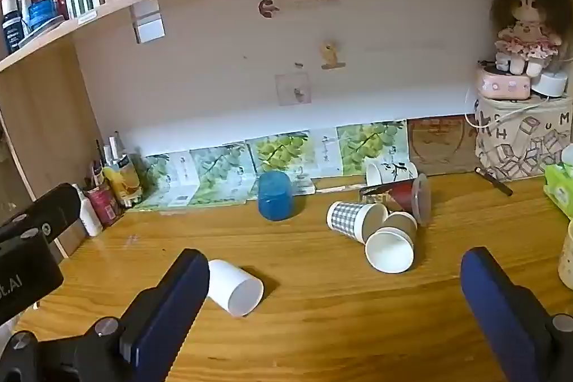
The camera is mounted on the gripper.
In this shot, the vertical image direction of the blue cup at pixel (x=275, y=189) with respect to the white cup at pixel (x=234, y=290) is up.
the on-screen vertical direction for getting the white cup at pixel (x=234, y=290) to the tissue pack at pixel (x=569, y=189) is up
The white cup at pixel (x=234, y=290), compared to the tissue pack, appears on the left side in the image.
